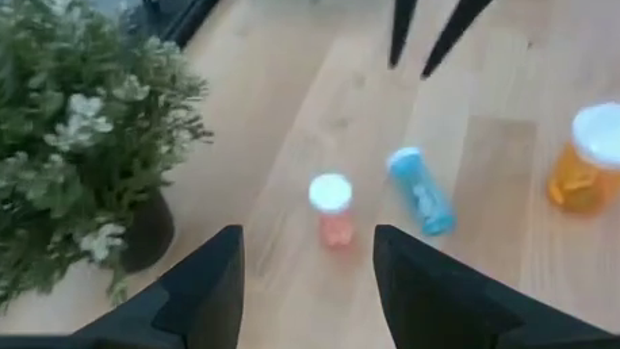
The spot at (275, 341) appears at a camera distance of 28 cm.
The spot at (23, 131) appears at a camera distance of 17 cm.
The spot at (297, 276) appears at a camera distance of 30 cm.
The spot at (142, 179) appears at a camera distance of 21 cm.
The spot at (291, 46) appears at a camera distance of 45 cm.
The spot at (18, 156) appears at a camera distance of 17 cm.
